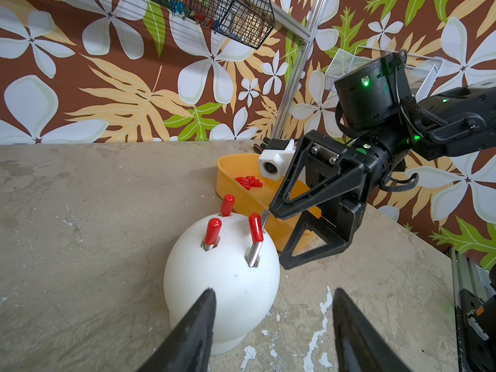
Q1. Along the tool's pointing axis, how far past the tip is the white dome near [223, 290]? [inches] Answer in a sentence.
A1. Measured along the approach axis, the fingertips are short of the white dome near [223, 290] by 2.1in.

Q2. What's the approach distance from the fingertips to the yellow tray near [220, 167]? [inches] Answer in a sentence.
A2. The forward distance from the fingertips along the gripper's axis to the yellow tray near [220, 167] is 12.1in.

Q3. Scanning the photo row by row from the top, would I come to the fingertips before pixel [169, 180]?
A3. Nope.

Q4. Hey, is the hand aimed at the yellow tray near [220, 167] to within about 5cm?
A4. Nope

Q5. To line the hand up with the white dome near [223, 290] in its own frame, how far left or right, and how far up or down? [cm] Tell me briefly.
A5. Shift 4.4cm to the left and 6.3cm down.

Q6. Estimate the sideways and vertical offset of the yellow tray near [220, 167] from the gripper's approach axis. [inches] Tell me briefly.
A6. Move 4.2in to the left and 2.7in down.

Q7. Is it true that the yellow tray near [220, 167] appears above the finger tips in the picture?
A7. Yep.

